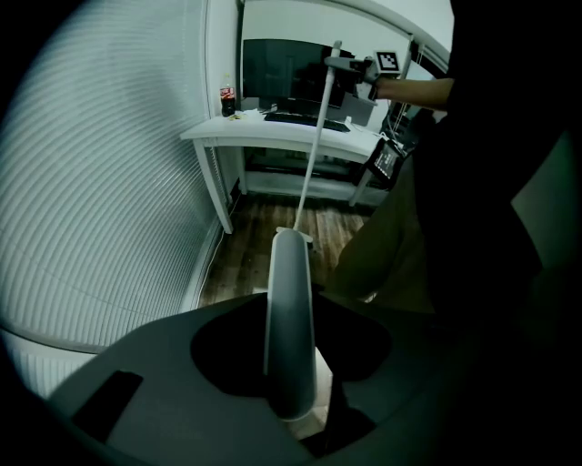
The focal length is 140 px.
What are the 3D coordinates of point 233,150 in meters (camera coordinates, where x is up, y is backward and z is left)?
(0.651, -0.986, 0.452)

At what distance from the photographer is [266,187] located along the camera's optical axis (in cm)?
130.6

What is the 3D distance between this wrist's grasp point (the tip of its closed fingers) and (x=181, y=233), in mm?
759

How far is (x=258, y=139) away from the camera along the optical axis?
476 millimetres

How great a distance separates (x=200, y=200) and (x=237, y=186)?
583 millimetres

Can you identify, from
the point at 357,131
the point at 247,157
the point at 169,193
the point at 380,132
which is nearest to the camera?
the point at 169,193

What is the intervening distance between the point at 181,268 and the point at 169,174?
0.49 metres

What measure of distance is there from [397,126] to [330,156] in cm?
112.8

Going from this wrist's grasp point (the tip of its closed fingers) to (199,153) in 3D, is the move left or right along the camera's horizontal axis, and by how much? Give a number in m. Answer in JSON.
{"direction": "left", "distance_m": 0.415}

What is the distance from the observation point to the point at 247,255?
0.92 metres

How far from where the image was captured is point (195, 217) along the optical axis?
722mm

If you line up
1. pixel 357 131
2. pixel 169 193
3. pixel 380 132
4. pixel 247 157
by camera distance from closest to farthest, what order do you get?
1. pixel 169 193
2. pixel 357 131
3. pixel 380 132
4. pixel 247 157

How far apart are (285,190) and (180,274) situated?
1.11 m

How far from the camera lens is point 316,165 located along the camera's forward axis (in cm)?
150.1

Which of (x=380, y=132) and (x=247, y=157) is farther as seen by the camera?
(x=247, y=157)

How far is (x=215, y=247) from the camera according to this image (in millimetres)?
916

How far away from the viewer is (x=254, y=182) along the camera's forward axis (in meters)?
1.28

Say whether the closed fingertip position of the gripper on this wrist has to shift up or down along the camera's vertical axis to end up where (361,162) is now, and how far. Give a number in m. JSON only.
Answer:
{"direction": "up", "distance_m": 0.357}

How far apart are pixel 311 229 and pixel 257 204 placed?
1.754 ft

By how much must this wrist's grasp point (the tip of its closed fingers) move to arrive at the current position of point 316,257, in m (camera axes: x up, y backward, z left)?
(-0.145, -0.869, -0.200)

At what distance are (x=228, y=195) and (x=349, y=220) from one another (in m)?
1.11

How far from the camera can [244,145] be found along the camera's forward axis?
499 mm

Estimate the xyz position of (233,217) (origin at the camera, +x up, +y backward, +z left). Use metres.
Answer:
(0.109, -1.103, 0.465)

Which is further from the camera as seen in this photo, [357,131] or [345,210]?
[345,210]

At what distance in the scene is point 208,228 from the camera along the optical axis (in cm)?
89.8

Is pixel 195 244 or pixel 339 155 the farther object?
pixel 195 244

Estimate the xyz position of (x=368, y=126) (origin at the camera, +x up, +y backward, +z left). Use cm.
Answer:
(89.9, -92.4, -69.8)
